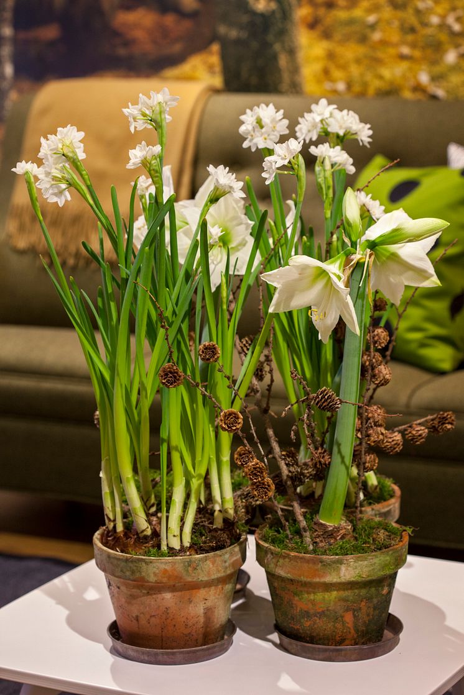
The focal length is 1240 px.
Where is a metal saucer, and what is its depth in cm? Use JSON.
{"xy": [170, 653], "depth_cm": 124.0}
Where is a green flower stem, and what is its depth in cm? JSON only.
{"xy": [346, 410], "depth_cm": 123.4}
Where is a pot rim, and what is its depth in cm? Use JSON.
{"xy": [165, 559], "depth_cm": 121.6}
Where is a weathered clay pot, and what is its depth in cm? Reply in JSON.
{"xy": [171, 595], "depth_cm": 123.2}
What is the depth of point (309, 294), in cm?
114.8
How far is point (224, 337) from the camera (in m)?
1.286
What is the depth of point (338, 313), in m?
1.141
